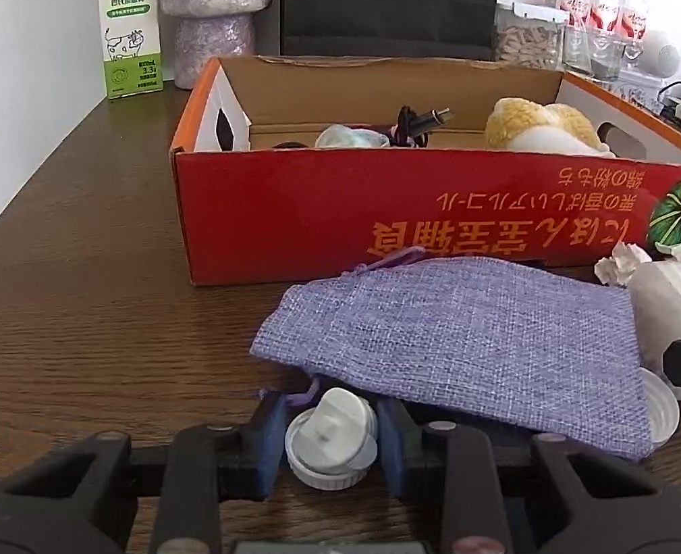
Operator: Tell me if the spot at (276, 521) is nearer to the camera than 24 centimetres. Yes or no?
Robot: yes
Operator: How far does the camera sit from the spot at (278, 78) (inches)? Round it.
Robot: 16 inches
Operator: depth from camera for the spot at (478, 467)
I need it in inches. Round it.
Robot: 3 inches
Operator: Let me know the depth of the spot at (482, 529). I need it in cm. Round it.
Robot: 6 centimetres
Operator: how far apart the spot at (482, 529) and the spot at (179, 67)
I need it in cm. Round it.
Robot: 61 centimetres
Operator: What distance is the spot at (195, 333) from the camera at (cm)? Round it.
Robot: 22 centimetres
